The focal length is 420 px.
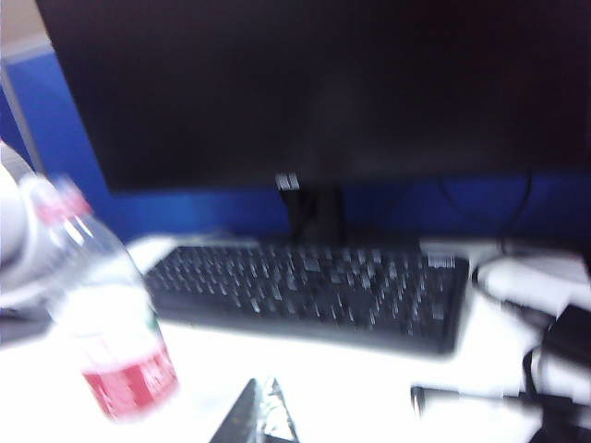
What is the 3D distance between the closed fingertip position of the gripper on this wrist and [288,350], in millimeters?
349

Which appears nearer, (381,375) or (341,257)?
(381,375)

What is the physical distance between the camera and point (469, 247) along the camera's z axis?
1.863 feet

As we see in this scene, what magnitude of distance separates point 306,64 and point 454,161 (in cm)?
18.1

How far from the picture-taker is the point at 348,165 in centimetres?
46.7

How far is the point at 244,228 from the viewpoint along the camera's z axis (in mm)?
725

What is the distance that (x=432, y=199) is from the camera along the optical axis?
603 millimetres

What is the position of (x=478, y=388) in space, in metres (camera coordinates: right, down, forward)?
(0.145, 0.137, 0.345)

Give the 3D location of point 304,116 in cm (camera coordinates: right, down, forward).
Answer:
(0.4, -11.4, 46.1)

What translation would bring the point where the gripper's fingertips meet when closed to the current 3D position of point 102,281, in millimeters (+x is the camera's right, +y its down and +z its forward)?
(-131, 6, 202)

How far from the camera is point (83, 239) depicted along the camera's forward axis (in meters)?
0.291

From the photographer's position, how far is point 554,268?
48.6 centimetres

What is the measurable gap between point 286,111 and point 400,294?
0.234m

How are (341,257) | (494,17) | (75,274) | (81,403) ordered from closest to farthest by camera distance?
(75,274)
(494,17)
(81,403)
(341,257)

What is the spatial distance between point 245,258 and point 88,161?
1.418ft

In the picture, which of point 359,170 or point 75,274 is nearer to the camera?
point 75,274

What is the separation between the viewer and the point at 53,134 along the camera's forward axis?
0.807 meters

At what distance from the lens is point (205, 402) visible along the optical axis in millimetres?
387

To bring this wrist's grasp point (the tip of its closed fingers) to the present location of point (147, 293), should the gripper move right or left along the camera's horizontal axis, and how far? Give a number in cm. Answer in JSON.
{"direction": "left", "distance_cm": 10.9}

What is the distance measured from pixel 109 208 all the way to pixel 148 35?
0.438 m

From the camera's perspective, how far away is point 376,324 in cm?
41.3

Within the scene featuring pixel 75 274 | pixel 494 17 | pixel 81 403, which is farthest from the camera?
pixel 81 403

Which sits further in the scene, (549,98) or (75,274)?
(549,98)

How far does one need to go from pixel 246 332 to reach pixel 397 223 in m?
0.295

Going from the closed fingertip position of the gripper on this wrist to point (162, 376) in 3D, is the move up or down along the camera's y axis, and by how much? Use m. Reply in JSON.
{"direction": "down", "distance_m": 0.086}

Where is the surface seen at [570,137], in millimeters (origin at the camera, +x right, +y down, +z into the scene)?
(239, -74, 375)

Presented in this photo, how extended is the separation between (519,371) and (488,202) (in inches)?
10.98
